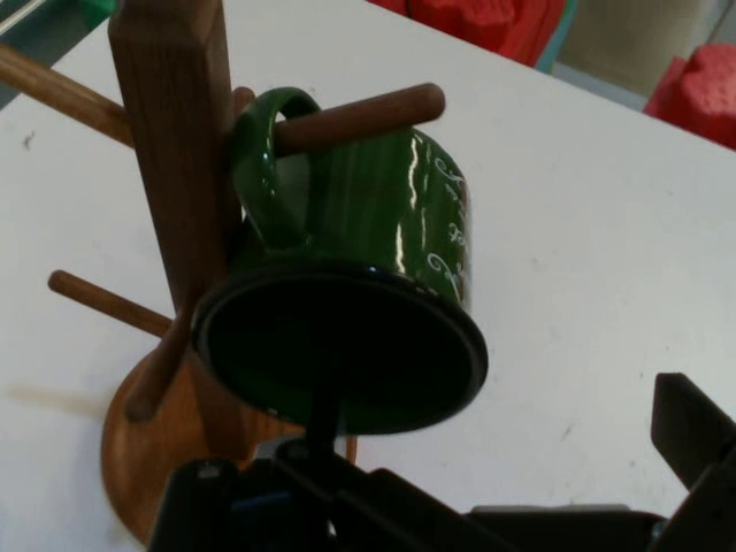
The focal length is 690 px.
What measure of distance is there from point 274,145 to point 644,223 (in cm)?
44.3

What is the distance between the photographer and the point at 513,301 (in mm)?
507

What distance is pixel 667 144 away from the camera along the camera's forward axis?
24.02 inches

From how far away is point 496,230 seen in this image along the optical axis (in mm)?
542

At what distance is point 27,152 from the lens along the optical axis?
0.541 metres

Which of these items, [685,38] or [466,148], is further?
[685,38]

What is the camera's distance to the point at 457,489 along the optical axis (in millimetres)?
427

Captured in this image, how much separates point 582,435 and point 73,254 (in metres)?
0.369

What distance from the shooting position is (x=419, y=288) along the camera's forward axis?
0.181 meters

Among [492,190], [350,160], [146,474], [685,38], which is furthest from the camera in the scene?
[685,38]

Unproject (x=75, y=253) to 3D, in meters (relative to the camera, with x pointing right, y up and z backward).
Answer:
(-0.207, 0.015, -0.496)

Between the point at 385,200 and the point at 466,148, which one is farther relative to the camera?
the point at 466,148

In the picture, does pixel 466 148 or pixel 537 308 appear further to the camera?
pixel 466 148

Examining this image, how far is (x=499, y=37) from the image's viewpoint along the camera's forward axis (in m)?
0.753

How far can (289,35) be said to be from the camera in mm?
642

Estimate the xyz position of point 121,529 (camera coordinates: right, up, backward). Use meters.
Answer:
(-0.140, -0.144, -0.397)

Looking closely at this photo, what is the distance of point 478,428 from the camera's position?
1.480 ft

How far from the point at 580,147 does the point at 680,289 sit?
14.9cm

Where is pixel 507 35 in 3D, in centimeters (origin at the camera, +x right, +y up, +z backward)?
(15.1, 26.2, -76.3)

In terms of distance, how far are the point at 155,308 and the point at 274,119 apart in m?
0.317

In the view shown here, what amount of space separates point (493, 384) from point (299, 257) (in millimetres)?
315

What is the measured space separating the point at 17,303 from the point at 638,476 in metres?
0.420

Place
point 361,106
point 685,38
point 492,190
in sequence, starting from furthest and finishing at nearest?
1. point 685,38
2. point 492,190
3. point 361,106
